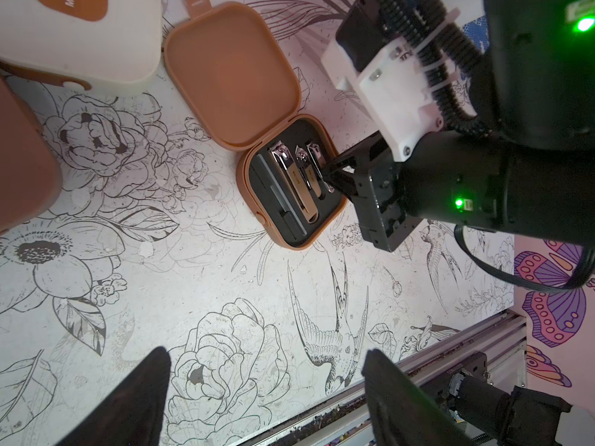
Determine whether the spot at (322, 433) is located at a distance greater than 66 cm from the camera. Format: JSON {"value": false}
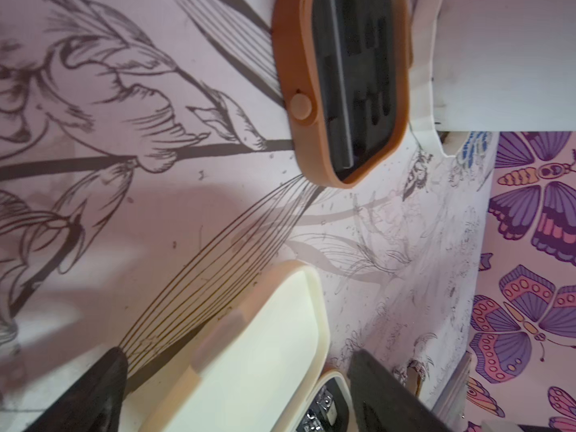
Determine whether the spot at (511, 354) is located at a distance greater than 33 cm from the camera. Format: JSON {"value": true}
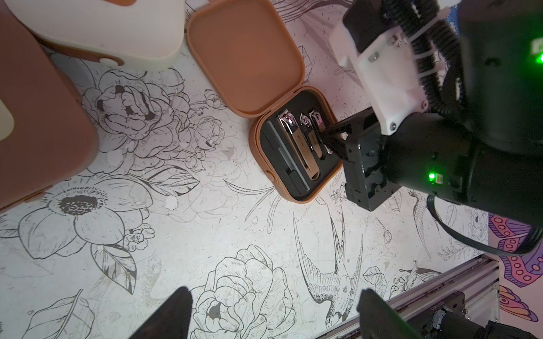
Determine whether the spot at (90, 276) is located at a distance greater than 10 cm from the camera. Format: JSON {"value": true}
